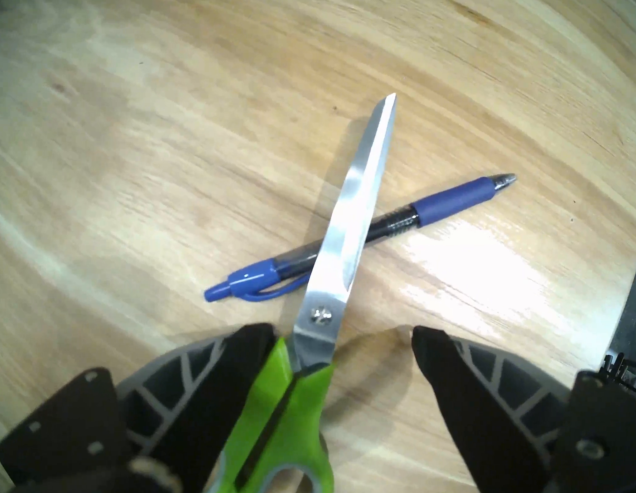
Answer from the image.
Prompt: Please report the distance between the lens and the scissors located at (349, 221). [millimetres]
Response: About 114 mm.

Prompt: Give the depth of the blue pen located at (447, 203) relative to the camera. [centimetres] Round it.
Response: About 12 cm.

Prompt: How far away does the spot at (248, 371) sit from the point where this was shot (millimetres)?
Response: About 101 mm.

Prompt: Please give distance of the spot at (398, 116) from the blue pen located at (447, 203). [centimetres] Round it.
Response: About 5 cm.

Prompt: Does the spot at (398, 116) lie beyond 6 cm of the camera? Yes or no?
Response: Yes.

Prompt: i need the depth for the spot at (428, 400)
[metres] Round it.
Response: About 0.12 m.

